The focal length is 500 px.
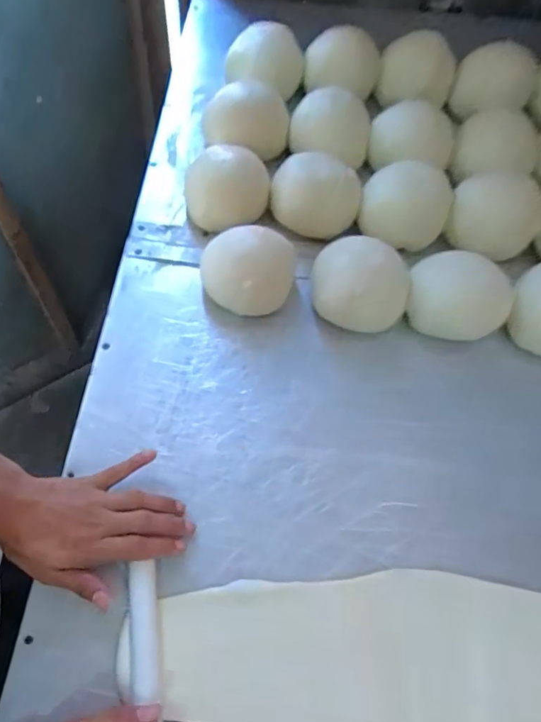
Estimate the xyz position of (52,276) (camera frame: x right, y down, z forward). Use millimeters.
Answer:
(-509, -186, 1152)

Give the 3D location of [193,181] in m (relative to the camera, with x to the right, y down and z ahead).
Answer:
(-0.092, -0.192, 0.603)

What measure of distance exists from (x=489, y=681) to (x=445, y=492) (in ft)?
0.50

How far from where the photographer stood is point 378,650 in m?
0.36

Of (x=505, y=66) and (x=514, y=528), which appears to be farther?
(x=505, y=66)

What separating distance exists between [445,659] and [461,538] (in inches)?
4.00

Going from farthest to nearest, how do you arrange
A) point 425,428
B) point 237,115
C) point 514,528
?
point 237,115 > point 425,428 > point 514,528

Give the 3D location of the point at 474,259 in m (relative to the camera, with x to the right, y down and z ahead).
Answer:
(0.184, -0.084, 0.519)

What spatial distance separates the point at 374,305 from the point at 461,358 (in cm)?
9.9

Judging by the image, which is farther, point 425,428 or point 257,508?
point 425,428

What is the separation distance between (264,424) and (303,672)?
216mm

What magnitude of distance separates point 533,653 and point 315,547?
0.589ft

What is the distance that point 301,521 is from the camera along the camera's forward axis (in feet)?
1.39

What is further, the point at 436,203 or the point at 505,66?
the point at 505,66

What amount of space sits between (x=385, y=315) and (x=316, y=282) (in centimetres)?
7.6

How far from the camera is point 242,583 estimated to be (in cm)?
38.0

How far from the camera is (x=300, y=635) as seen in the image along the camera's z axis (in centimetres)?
36.4

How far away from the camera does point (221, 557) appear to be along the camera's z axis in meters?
0.39

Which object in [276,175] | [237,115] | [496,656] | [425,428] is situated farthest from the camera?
[237,115]

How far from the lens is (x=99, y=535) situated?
359 millimetres

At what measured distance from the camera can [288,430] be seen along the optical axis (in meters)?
0.47

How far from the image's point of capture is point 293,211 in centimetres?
59.0

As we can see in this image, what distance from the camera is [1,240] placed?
40.55 inches
